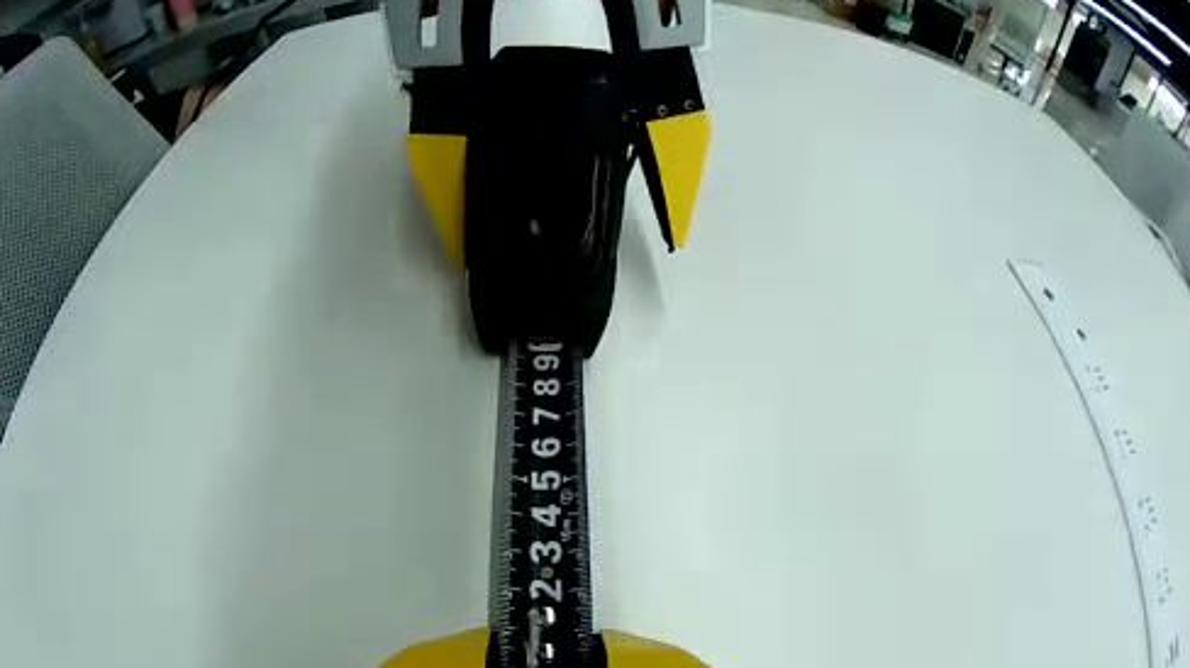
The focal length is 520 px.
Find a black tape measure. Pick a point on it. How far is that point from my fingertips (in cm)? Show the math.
Where the fingertips would meet: at (568, 629), depth ≈ 12.5 cm
Black tape measure: at (540, 605), depth ≈ 11.8 cm
Forward = object depth − fingertip depth = 11.8 − 12.5 = -0.7 cm
Right of the fingertips ≈ -0.7 cm
Down from the fingertips ≈ -1.0 cm
Straight-line distance = √(forward² + right² + down²) = √((-0.7)² + (-0.7)² + (-1.0)²) = 1.4 cm
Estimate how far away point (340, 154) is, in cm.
25.1
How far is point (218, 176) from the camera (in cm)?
25.2
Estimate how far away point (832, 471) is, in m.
0.15
